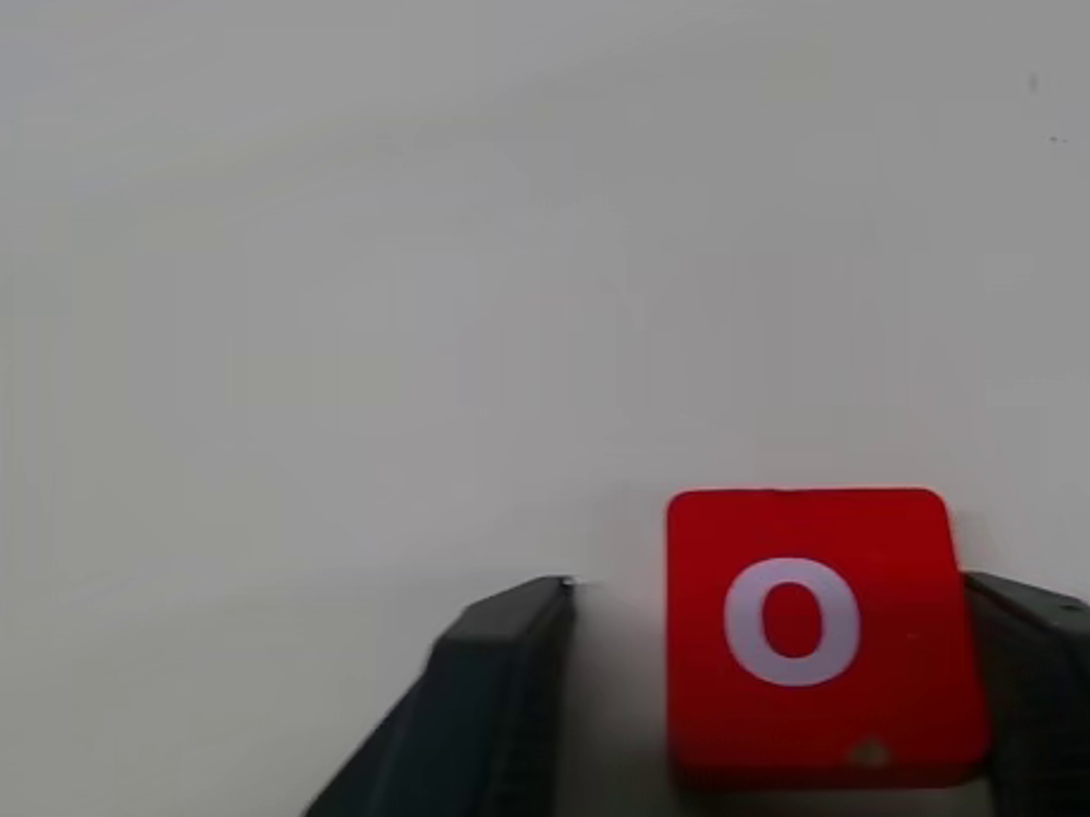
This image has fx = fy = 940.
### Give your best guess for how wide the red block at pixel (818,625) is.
3.0 centimeters

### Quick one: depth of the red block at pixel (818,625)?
9.4 centimeters

